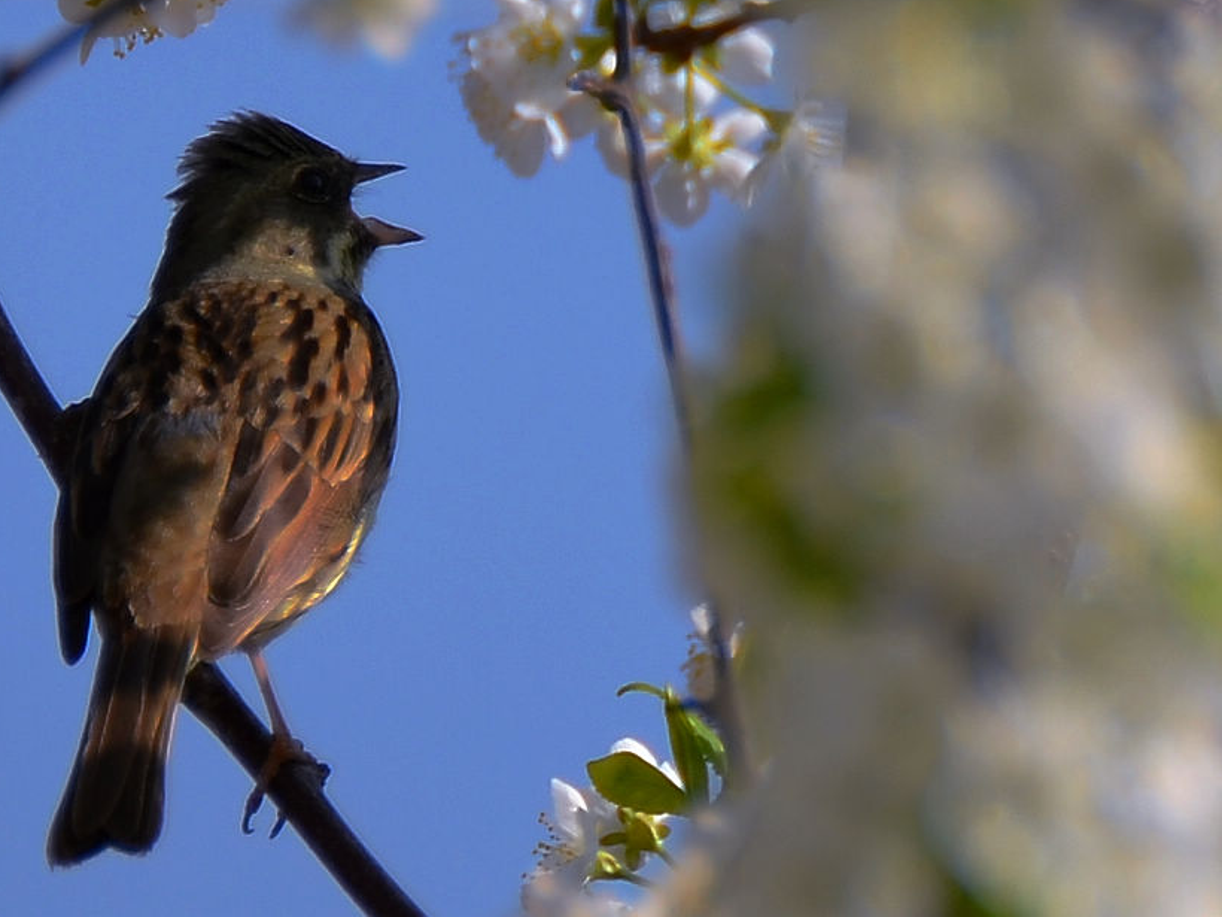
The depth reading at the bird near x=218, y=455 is 53.2 centimetres.
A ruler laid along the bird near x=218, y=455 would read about 14.5 centimetres.
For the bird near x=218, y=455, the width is 6.0 centimetres.
